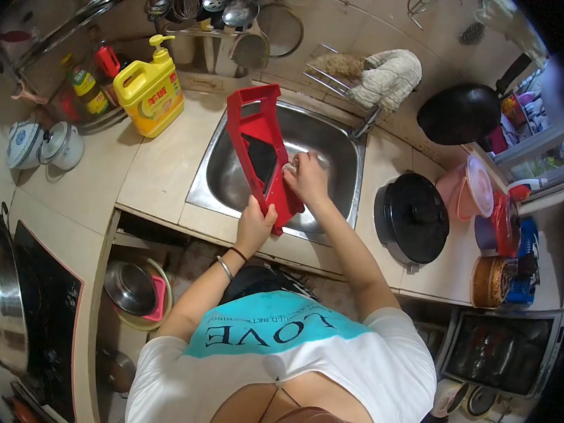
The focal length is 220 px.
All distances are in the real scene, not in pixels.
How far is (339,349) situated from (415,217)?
443mm

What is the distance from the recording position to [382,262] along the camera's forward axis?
0.536 meters

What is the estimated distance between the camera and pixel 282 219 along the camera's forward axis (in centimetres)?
48.0

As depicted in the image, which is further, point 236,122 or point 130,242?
point 130,242

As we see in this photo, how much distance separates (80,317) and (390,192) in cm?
90.9

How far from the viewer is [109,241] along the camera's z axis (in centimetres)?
42.3

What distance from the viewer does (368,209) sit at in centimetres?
54.8

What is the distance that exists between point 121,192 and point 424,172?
2.963ft

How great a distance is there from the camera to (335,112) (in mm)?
593

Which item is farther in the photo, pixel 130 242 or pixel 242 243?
pixel 130 242

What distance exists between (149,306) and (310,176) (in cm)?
99.1

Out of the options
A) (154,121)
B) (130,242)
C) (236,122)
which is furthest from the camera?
(130,242)

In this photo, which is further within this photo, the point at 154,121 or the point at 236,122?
the point at 154,121

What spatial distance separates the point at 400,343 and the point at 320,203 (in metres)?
0.289

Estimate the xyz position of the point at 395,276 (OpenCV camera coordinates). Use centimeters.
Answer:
(32.1, 17.7, 52.6)

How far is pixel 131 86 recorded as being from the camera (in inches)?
11.57

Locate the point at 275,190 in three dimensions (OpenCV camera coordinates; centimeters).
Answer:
(-1.3, -4.6, 47.7)

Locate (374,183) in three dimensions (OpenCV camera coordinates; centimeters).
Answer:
(26.4, -8.1, 57.1)

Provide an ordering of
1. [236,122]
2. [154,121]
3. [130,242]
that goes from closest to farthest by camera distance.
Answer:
[236,122], [154,121], [130,242]

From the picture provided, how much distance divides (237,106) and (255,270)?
0.302 m

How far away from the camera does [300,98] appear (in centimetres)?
57.4

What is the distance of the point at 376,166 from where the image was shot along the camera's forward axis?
58.5 cm

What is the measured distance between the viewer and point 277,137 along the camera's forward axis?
0.453 meters
